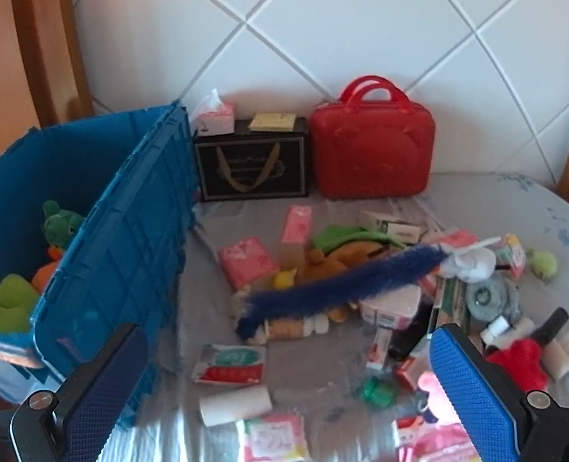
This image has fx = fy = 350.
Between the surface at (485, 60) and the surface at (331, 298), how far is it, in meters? approximately 0.800 m
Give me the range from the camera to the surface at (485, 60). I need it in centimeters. approximately 76.6 cm
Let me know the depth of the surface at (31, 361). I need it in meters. approximately 0.240 m
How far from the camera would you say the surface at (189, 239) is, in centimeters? approximately 77.9 cm
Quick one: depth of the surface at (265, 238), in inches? approximately 31.0 in
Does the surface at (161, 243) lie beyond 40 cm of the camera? yes
